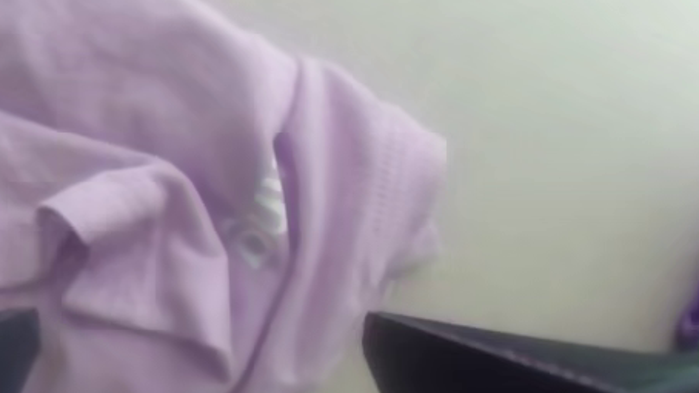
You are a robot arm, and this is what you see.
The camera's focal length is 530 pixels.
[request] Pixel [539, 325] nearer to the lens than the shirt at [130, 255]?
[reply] no
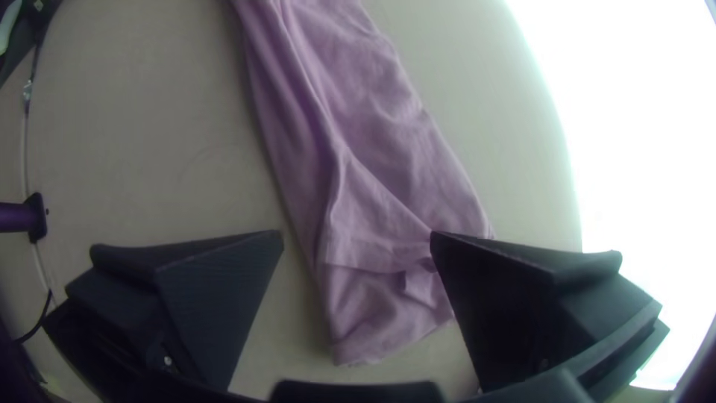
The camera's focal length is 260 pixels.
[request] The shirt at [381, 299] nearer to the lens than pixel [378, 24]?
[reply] yes
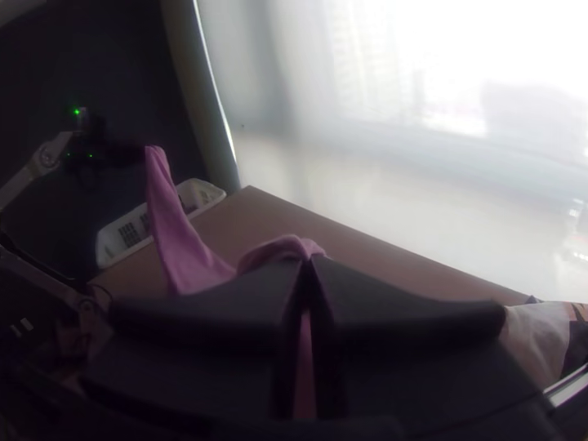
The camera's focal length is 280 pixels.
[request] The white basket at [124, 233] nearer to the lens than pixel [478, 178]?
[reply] no
